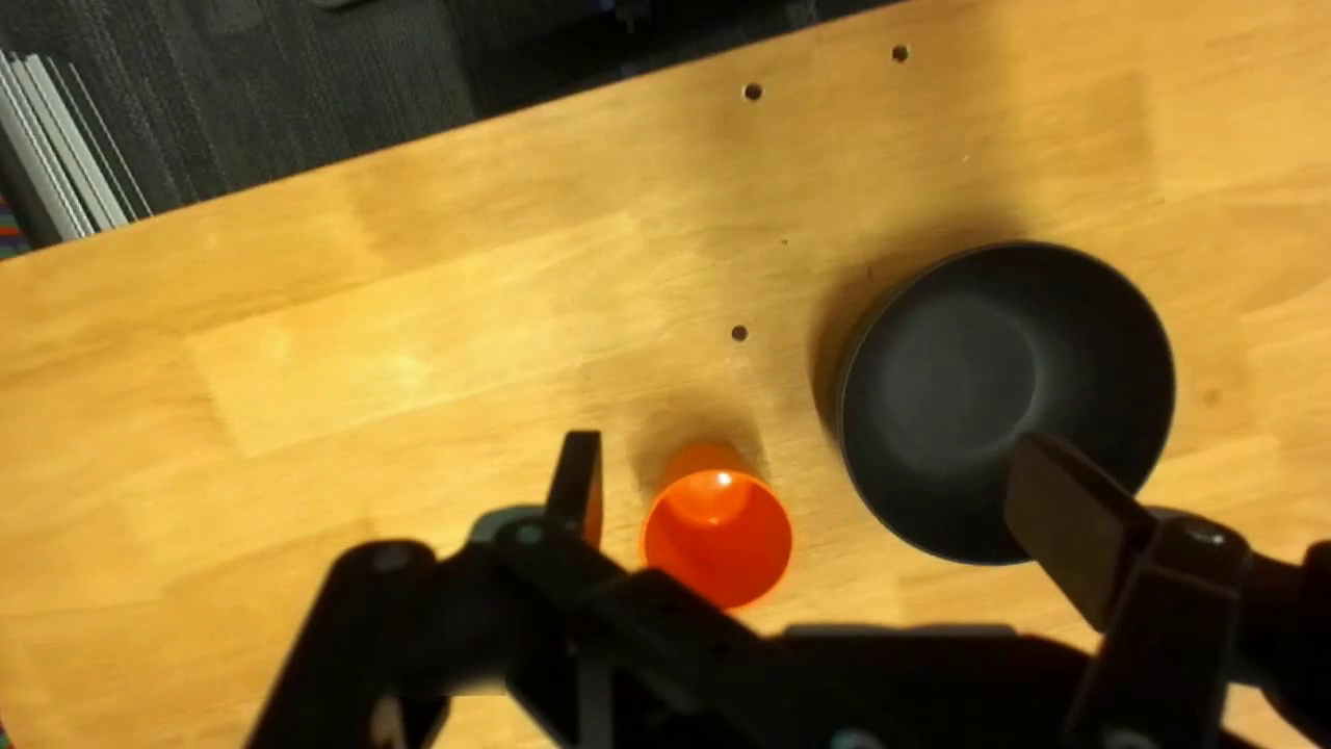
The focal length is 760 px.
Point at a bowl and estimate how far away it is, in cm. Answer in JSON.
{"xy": [958, 376], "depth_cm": 45.4}
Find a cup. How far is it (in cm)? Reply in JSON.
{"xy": [718, 535], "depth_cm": 46.9}
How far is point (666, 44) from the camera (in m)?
1.164
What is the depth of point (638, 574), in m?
0.098
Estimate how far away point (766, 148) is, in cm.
42.7
